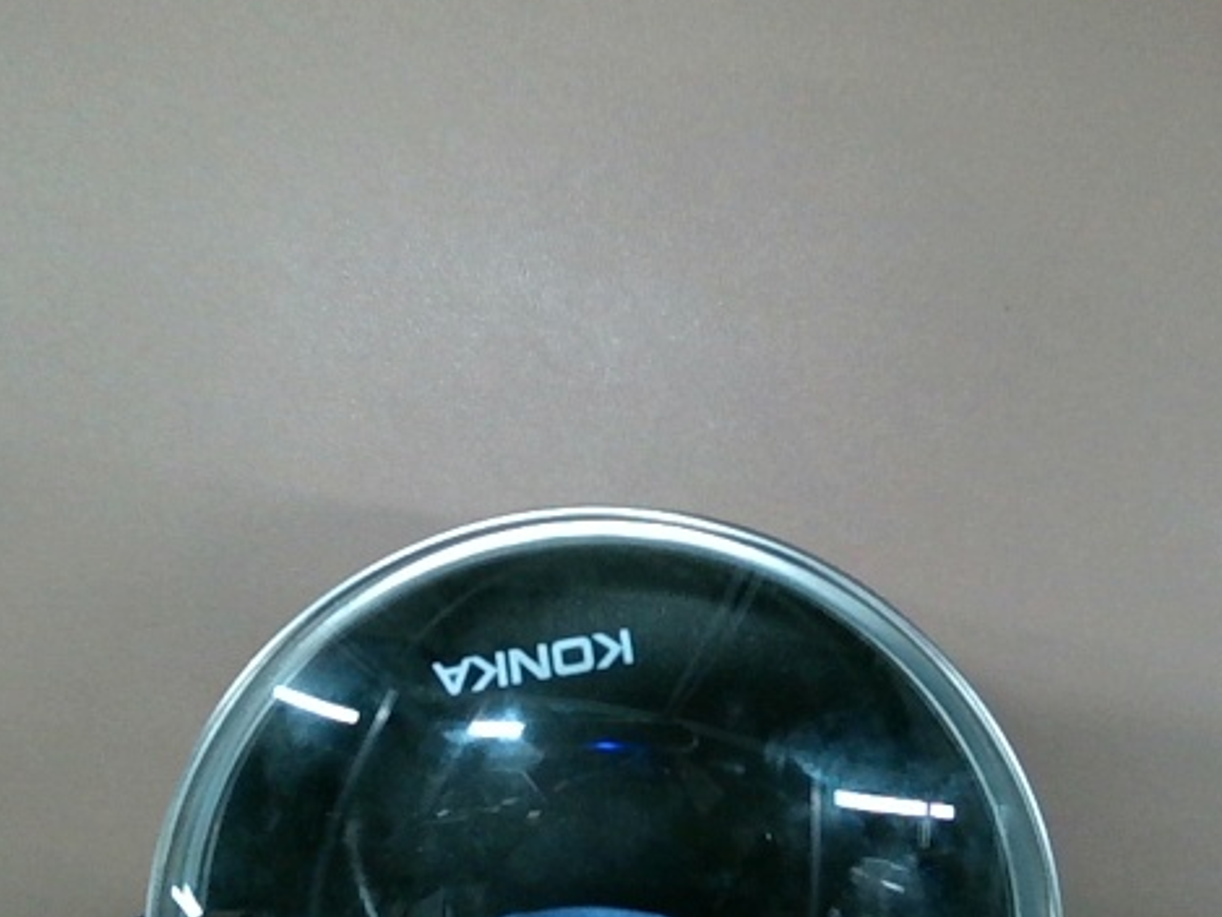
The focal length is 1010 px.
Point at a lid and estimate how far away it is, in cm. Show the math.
Position in the image: (642, 712)
Endpoints: (159, 843), (1042, 833)
Span in the image = √((1042 - 159)² + (843 - 833)²) = 883 px
Real span ≈ 16.6 cm
Distance = focal length · real span / span in the image = 1010 · 16.6 / 883 = 19.0 cm
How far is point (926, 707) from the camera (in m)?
0.18
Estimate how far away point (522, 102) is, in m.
0.26
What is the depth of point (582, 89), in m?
0.26
